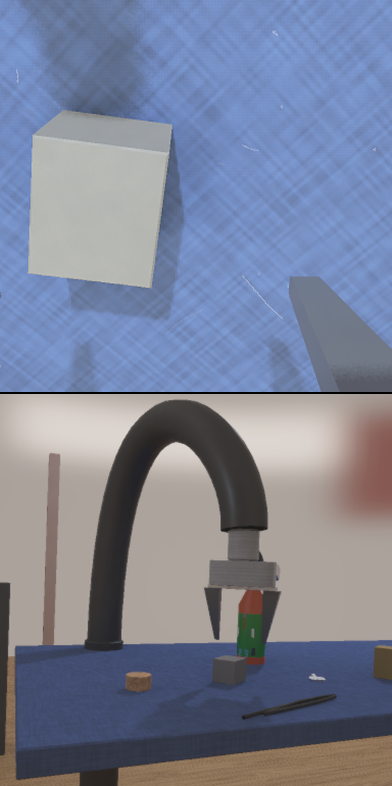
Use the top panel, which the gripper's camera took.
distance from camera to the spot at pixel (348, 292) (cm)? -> around 20.5 centimetres
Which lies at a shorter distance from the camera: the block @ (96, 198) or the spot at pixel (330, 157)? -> the block @ (96, 198)
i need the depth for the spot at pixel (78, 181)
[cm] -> around 14.3 centimetres
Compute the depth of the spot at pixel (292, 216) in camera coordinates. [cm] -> around 19.1 centimetres
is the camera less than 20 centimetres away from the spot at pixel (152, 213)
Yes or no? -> yes
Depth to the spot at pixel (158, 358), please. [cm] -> around 21.5 centimetres
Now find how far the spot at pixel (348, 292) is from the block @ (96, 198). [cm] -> around 11.8 centimetres
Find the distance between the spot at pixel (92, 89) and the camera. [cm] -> around 17.1 centimetres
